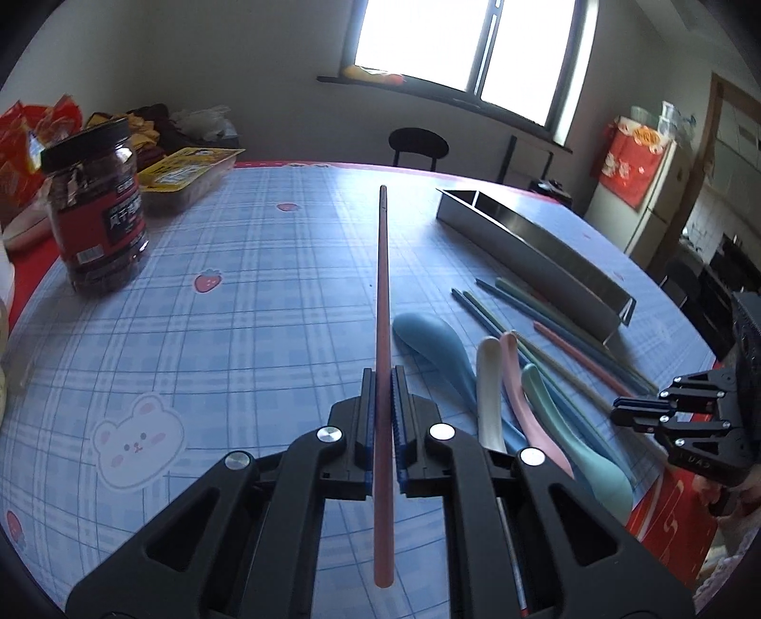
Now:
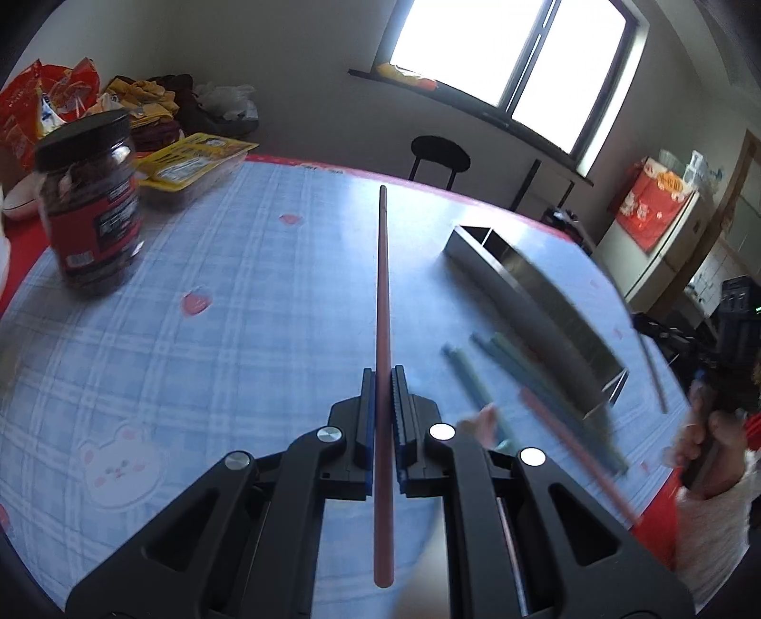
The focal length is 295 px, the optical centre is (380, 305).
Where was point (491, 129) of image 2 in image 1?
[463, 113]
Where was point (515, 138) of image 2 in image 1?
[488, 119]
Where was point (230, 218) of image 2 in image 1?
[229, 213]
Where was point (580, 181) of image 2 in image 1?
[558, 151]
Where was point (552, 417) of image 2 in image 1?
[571, 346]
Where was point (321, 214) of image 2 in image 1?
[314, 200]
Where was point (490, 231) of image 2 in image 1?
[478, 193]
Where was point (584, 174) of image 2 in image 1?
[561, 143]
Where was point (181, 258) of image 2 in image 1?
[187, 249]
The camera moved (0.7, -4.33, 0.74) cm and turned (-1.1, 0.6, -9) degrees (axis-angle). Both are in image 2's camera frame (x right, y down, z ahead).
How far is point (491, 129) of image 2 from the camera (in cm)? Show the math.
Match in image 1: (463, 113)
Lens distortion: too large to triangulate
Depth by eye ≈ 113.7 cm
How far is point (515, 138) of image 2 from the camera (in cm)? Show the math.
Match in image 1: (488, 119)
Lens distortion: too large to triangulate
Depth by eye ≈ 118.1 cm
